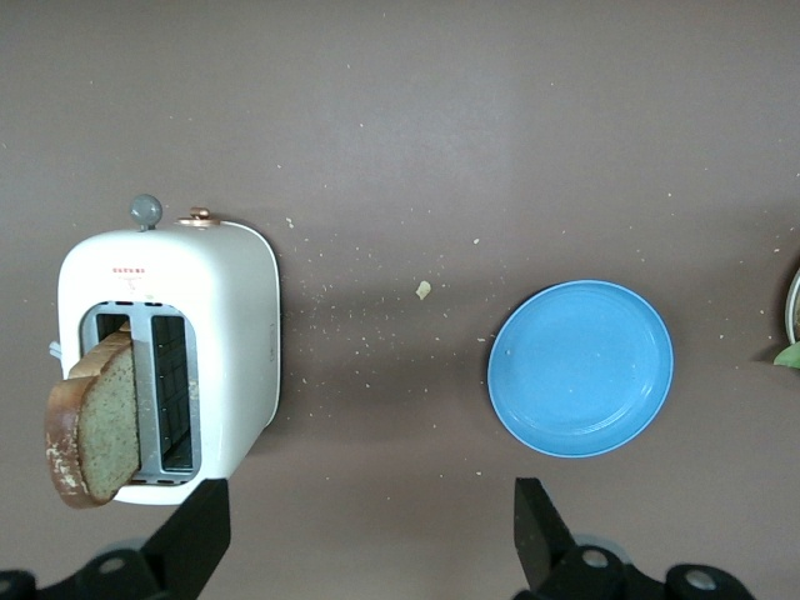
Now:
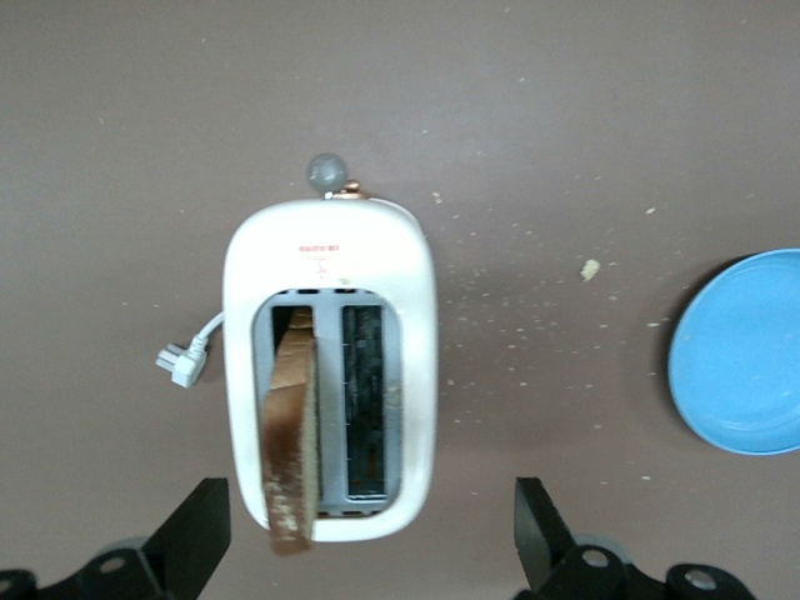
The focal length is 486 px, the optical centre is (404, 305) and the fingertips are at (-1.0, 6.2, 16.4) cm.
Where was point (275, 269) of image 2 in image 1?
[95, 285]
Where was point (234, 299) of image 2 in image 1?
[64, 306]
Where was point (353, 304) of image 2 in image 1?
[161, 315]
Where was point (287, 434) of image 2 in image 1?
[65, 413]
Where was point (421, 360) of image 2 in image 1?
[215, 361]
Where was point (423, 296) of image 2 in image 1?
[216, 311]
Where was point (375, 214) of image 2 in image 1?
[177, 245]
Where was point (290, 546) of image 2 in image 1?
[78, 500]
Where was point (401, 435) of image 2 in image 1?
[200, 421]
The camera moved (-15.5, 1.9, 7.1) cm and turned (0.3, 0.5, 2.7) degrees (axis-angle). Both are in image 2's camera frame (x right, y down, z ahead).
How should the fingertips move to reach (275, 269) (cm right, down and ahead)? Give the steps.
In image 1: (95, 285)
Lens distortion: small
Corrected for the turn = (95, 285) rotated by (-0.3, -0.5, -2.7) degrees = (89, 302)
Parallax in x = 89 − 275 = -186 px
Pixels from centre = 89 − 404 = -315 px
Depth = (focal length × move right − pixels from centre × move ahead) / parallax = (486 × (-15.5) − (-315) × 7.1) / (-186) = (-7533 − (-2236.5)) / (-186) = -5296.5 / (-186) = 28.5 cm
Right of the camera = (x − centre x) × depth / focal length = (275 − 404) × 28.5 / 486 = -7.6 cm
Down from the camera = (y − centre y) × depth / focal length = (269 − 305) × 28.5 / 486 = -2.1 cm
Offset = (right, down, depth) − fingertips = (-7.6, -2.1, 28.5) − (-1.0, 6.2, 16.4) = (-6.6, -8.3, 12.1) cm
Between the fingers? no
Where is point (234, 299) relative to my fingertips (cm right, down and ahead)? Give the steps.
In image 1: (64, 306)
Lens distortion: small
Corrected for the turn = (64, 306) rotated by (-0.3, -0.5, -2.7) degrees = (58, 325)
Parallax in x = 58 − 234 = -176 px
Pixels from centre = 58 − 404 = -346 px
Depth = (focal length × move right − pixels from centre × move ahead) / parallax = (486 × (-15.5) − (-346) × 7.1) / (-176) = (-7533 − (-2456.6)) / (-176) = -5076.4 / (-176) = 28.8 cm
Right of the camera = (x − centre x) × depth / focal length = (234 − 404) × 28.8 / 486 = -10.1 cm
Down from the camera = (y − centre y) × depth / focal length = (299 − 305) × 28.8 / 486 = -0.4 cm
Offset = (right, down, depth) − fingertips = (-10.1, -0.4, 28.8) − (-1.0, 6.2, 16.4) = (-9.1, -6.6, 12.4) cm
Between the fingers? no
